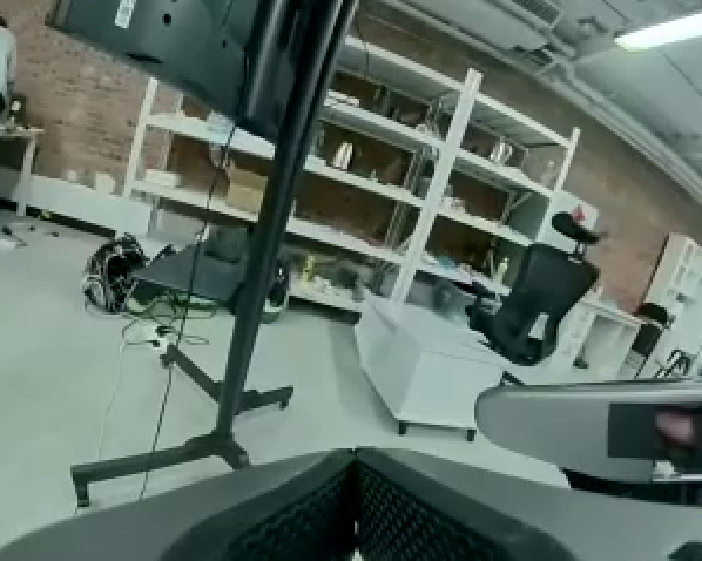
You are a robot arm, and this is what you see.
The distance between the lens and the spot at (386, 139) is 274.8 centimeters.
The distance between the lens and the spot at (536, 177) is 284.0 centimeters.
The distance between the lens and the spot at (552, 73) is 279.8 centimeters.
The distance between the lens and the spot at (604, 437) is 11.4 centimeters.
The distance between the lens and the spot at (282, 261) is 223.2 centimeters.
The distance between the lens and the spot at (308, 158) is 224.2 centimeters.
